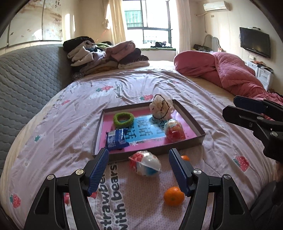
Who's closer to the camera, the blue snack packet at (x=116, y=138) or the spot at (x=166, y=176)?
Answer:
spot at (x=166, y=176)
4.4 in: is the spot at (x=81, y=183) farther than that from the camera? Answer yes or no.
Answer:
No
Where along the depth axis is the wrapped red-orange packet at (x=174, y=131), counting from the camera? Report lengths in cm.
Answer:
26
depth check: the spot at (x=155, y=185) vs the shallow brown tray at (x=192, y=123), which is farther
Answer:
shallow brown tray at (x=192, y=123)
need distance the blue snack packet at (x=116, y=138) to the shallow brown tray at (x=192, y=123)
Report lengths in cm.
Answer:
24
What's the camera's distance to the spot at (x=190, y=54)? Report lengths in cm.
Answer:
74
